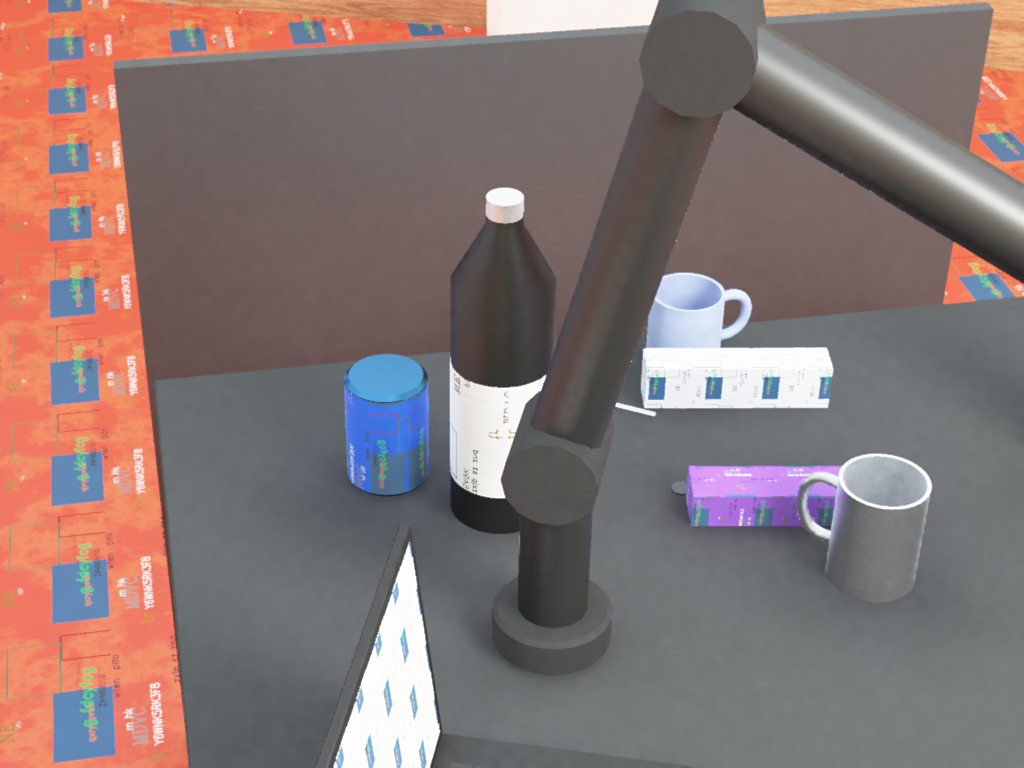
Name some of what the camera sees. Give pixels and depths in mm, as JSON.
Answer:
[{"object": "can", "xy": [387, 424], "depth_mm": 1642}]

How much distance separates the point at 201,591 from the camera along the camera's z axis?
62.16 inches

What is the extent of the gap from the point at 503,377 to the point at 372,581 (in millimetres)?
209

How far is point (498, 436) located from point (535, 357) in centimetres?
8.0

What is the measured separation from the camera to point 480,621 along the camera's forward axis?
1554 millimetres

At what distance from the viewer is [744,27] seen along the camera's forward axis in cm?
118.5

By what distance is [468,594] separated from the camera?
1582mm

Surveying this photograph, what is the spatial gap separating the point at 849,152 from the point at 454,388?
19.09 inches

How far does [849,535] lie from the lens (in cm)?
155.9

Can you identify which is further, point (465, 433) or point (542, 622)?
point (465, 433)

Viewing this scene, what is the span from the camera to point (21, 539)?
2784 millimetres

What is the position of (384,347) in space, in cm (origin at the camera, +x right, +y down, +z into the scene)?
(-14.7, -4.2, 216.7)

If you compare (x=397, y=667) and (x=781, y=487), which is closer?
(x=397, y=667)

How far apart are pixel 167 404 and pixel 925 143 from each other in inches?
33.66

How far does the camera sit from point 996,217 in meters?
1.23

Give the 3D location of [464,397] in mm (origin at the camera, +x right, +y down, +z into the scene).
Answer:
(-40, 11, 1584)

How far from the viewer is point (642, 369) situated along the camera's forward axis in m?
1.83

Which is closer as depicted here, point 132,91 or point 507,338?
point 507,338
